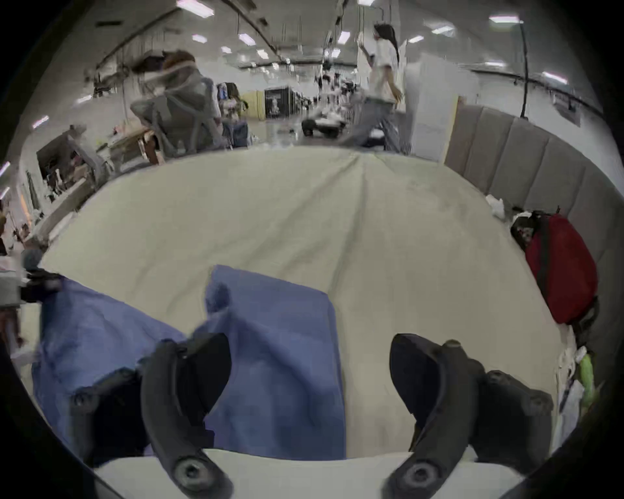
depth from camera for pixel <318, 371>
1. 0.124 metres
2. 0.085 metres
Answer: 1
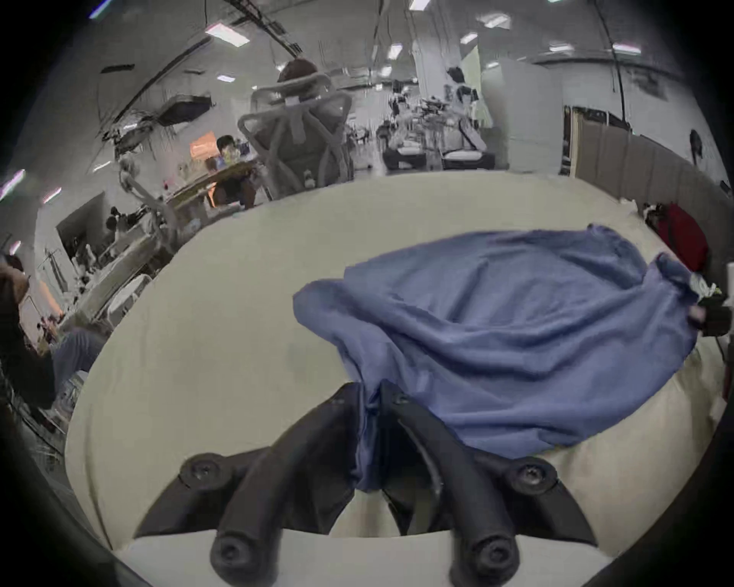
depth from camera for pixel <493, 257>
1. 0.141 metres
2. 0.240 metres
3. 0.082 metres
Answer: 2
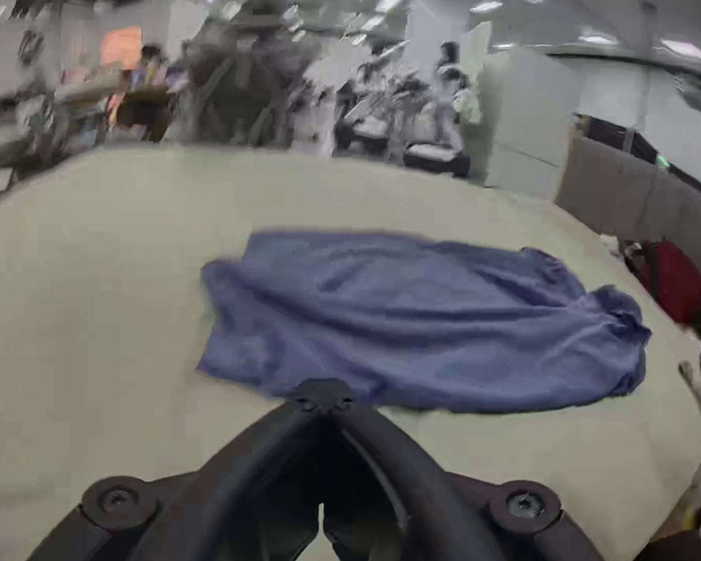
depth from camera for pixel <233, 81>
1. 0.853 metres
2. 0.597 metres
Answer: 1
